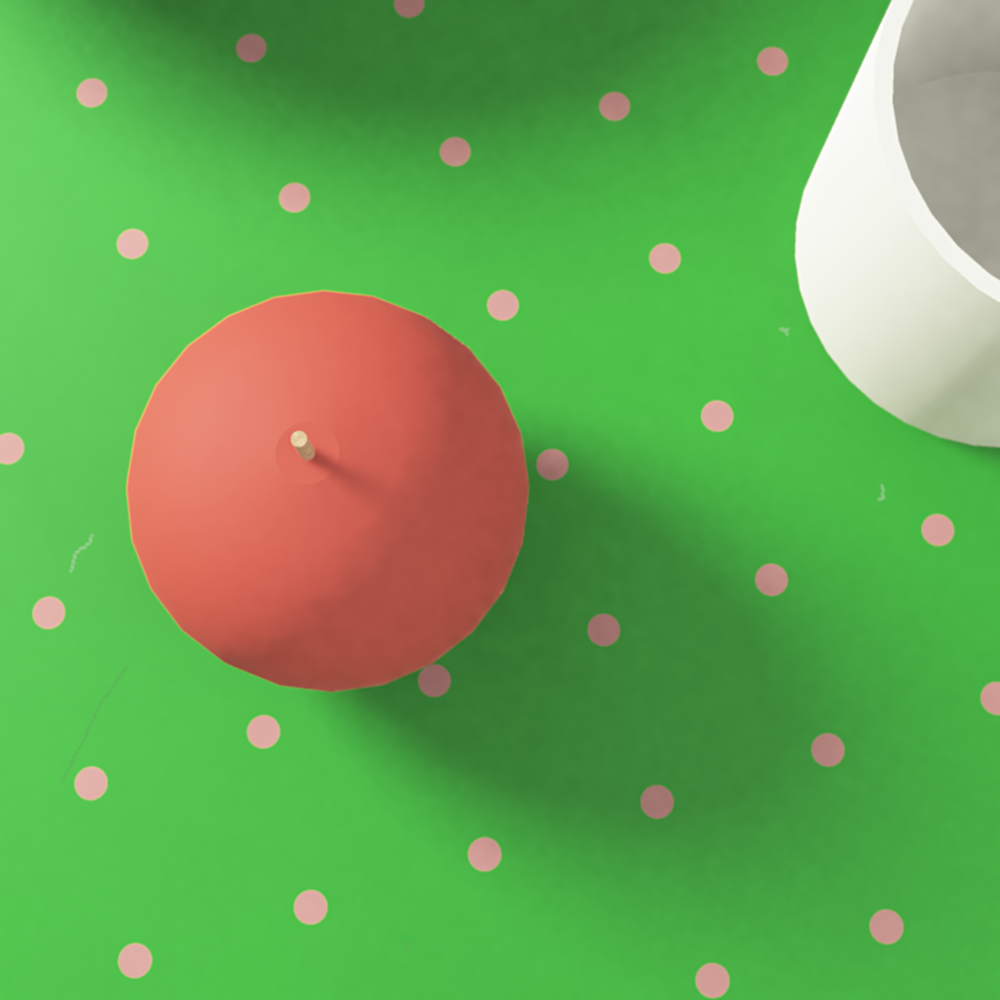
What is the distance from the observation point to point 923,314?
0.925ft

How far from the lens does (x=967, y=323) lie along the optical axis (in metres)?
0.273

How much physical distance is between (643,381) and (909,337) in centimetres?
6.0

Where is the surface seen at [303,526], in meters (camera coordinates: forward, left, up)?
(0.264, 0.032, -0.004)

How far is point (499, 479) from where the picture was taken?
0.279 metres

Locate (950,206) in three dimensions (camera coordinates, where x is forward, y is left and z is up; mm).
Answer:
(336, -92, 60)

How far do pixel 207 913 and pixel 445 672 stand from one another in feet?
0.213

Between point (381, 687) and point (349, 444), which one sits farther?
point (381, 687)

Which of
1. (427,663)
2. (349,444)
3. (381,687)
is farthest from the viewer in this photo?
(381,687)

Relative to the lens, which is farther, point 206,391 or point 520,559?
point 520,559

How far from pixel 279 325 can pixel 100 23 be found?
114 mm

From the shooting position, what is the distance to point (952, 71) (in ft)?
1.112

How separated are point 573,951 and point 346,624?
8.8 cm

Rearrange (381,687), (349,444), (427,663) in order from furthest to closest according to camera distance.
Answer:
(381,687)
(427,663)
(349,444)

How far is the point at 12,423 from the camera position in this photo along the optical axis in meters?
0.334

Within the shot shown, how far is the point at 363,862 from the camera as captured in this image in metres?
0.317

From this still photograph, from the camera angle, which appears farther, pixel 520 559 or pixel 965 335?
pixel 520 559

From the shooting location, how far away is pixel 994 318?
265 millimetres

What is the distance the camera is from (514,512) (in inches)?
11.20

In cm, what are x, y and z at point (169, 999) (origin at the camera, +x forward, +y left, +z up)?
(31.3, 6.3, -9.5)

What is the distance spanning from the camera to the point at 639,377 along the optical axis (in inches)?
13.16

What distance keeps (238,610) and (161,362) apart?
85mm

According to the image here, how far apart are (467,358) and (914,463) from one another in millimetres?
101
